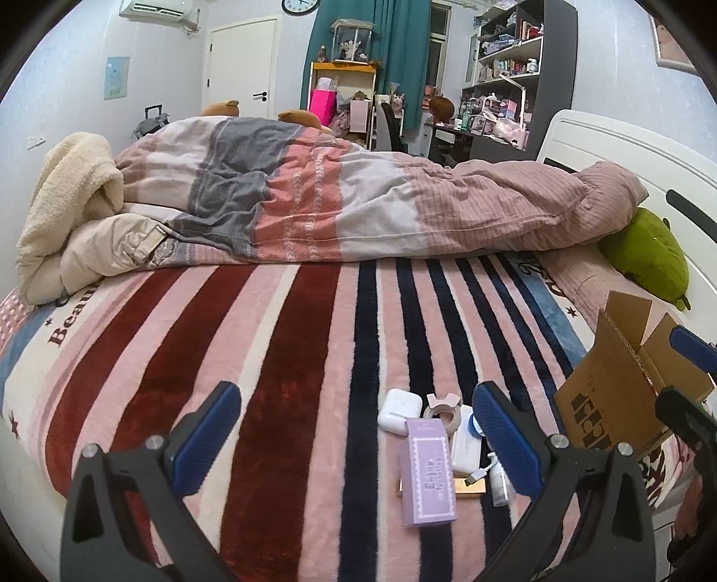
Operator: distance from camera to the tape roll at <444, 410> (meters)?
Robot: 0.277 meters
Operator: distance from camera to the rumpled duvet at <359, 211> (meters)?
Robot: 0.484 meters
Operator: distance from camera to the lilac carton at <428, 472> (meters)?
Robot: 0.192 meters
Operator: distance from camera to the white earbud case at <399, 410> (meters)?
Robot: 0.270 meters
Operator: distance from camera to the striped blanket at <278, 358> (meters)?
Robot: 0.318 meters
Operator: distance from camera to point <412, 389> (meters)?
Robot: 0.309 meters
